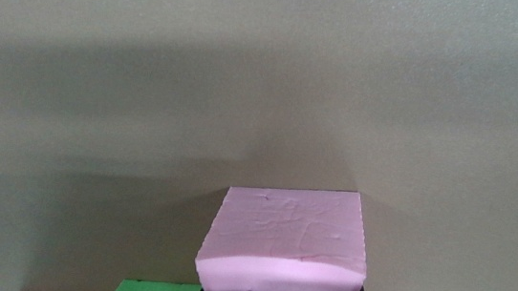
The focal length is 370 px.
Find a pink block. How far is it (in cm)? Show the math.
Location: (281, 258)
Endpoints: (202, 284), (358, 289)
Size in pixels = √((358 - 202)² + (289 - 284)²) = 156 px
Real size ≈ 5.6 cm
Depth = focal length · real size / size in pixels = 370 · 5.6 / 156 = 13.3 cm
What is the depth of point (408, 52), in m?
0.16
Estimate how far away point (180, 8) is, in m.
0.15
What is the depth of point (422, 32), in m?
0.16
